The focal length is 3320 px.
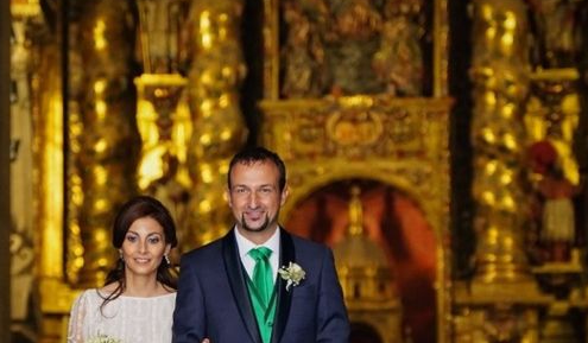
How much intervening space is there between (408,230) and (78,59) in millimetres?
4337

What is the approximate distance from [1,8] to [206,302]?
1254cm

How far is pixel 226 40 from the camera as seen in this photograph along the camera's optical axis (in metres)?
38.0

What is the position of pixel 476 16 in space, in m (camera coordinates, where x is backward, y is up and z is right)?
(-38.28, 1.79, 2.11)

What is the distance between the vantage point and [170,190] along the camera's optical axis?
38096mm

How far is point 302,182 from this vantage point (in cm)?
3784

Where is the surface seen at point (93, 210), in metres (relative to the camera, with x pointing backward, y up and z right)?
(-38.56, -0.46, -2.33)

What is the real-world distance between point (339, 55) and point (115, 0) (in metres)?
2.71

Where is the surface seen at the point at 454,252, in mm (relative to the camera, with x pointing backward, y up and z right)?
(-38617, -940, 1866)

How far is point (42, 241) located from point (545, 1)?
6.48 m

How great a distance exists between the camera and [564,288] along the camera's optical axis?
1504 inches

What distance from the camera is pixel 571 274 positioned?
1498 inches

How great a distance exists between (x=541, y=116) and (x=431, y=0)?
1854 mm

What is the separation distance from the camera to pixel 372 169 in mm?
37795

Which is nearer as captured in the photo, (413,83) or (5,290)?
(5,290)

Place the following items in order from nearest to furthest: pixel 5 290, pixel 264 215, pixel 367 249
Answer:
pixel 264 215 < pixel 5 290 < pixel 367 249

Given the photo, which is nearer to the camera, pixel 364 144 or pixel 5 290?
pixel 5 290

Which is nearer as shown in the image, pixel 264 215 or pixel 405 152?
pixel 264 215

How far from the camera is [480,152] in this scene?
38.0 meters

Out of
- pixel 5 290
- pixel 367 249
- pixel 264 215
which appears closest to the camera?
pixel 264 215

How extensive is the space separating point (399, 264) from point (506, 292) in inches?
59.8

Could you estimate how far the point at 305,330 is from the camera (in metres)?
12.6

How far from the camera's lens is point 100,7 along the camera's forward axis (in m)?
38.9
